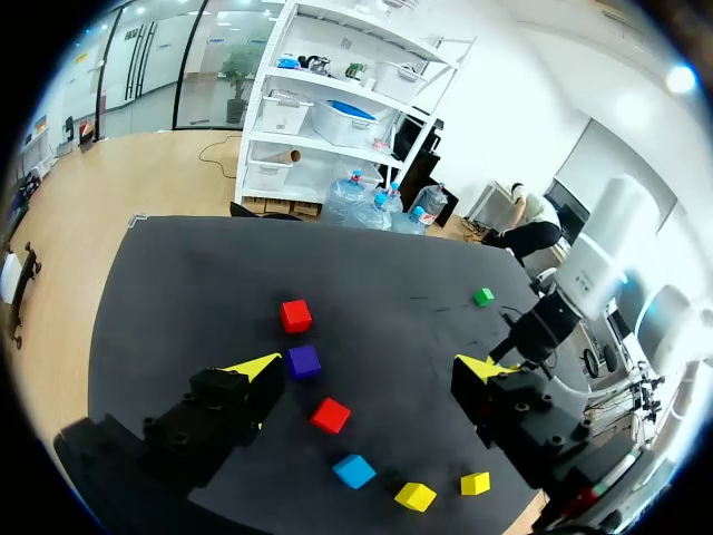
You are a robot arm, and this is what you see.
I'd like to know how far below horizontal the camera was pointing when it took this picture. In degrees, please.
42°
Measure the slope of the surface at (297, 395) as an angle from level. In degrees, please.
0°
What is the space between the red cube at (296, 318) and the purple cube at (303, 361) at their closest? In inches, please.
1 in
